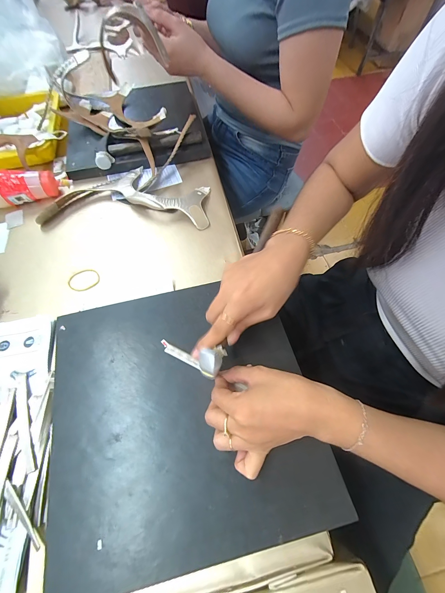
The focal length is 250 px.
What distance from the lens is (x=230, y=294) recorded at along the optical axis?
26.2 cm

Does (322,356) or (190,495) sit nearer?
(190,495)

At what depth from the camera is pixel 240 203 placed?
680mm

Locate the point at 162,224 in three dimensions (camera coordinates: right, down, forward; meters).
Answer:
(-0.112, -0.136, 0.462)

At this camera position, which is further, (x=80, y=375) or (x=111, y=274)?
(x=111, y=274)

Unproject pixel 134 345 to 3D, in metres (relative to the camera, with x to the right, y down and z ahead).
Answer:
(-0.118, 0.066, 0.328)

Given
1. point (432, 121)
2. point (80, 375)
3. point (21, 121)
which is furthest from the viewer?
point (21, 121)

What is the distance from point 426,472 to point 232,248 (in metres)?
0.355

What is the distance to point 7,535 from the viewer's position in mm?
258

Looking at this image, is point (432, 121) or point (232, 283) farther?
point (232, 283)

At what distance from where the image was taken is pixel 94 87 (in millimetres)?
685

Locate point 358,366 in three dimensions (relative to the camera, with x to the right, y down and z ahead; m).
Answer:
(0.204, 0.104, 0.369)

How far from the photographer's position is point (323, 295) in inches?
17.55

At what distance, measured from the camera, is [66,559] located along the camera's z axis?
23.5 centimetres

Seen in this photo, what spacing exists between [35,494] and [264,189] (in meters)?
0.724

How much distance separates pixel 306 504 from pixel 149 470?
0.547 ft

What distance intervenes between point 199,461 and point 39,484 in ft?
0.602

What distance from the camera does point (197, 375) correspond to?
308mm

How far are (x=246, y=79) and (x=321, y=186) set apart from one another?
0.305 m

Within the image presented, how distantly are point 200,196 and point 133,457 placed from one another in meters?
0.425

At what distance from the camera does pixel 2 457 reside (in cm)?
28.0

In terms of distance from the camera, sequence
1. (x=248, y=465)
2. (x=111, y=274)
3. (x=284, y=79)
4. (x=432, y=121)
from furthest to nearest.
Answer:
(x=284, y=79) > (x=111, y=274) > (x=248, y=465) > (x=432, y=121)

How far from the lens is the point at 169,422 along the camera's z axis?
286 mm
